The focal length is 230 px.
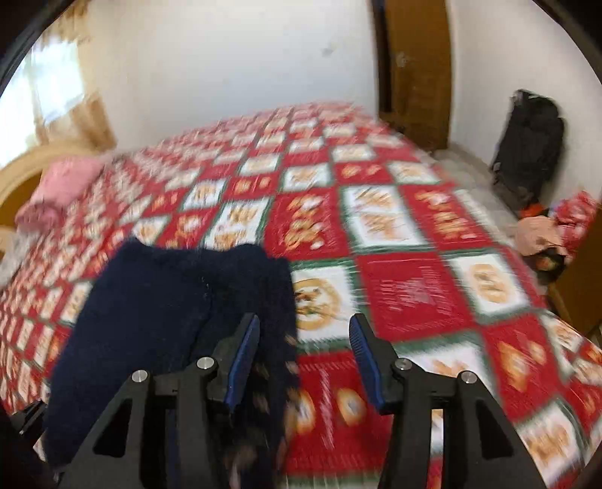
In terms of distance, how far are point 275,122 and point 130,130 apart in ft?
5.997

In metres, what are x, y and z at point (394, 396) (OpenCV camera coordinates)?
(0.029, 0.045, 0.061)

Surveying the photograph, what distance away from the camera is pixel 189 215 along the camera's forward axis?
0.354 m

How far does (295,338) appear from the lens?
0.179 metres

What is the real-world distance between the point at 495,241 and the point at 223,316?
33.1 centimetres

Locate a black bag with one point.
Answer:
(527,151)

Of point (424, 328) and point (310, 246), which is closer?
point (424, 328)

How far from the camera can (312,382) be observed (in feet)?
0.504

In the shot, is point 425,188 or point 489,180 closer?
point 425,188

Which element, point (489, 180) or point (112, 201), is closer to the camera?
point (112, 201)

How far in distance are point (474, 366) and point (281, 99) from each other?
217.5cm

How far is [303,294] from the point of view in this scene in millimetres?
212

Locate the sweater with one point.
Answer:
(151, 309)

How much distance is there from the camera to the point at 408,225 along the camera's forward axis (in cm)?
26.5

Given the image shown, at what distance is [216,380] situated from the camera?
0.220 ft

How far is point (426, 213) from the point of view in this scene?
0.280 meters

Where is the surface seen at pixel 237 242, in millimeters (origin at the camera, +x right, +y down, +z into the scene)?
(-84, -21, 285)

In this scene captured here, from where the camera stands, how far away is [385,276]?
0.704 feet

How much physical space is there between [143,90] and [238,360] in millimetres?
2412
